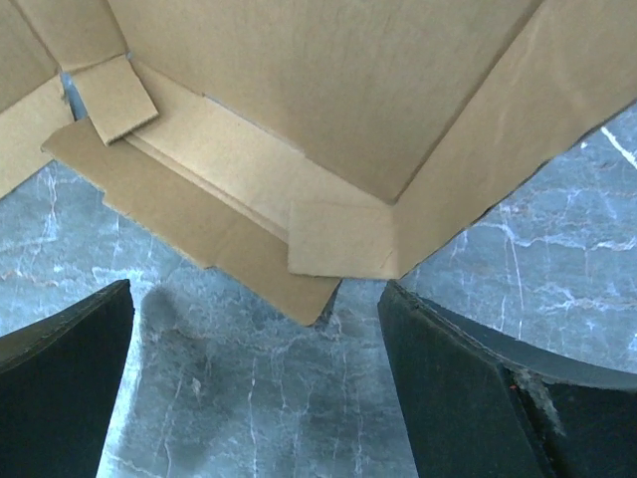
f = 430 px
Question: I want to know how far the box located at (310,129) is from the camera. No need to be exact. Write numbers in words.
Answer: fifteen centimetres

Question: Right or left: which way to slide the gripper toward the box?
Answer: right

